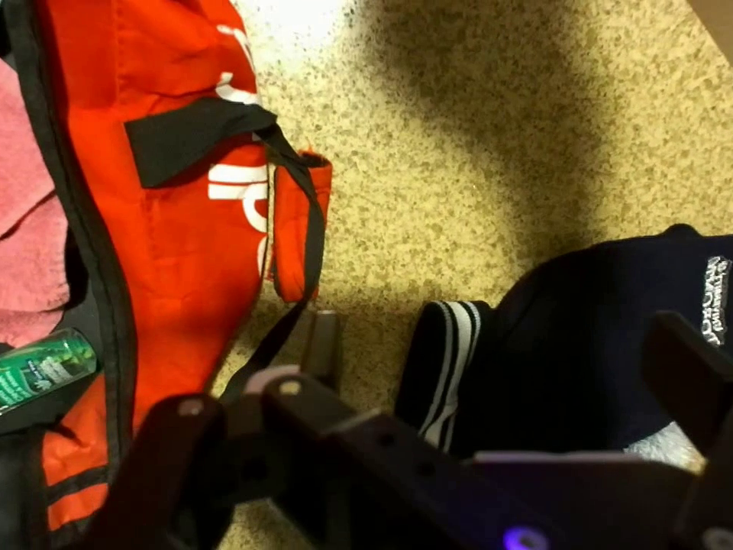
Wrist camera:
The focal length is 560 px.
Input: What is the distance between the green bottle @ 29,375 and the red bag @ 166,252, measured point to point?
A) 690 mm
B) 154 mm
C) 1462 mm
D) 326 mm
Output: B
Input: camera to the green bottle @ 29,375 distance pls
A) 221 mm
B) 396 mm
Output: B
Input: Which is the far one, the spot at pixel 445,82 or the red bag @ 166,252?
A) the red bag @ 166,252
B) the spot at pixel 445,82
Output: B
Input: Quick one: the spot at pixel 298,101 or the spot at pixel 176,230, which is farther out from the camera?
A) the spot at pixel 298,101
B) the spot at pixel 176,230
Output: A
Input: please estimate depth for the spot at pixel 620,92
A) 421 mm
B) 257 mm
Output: A
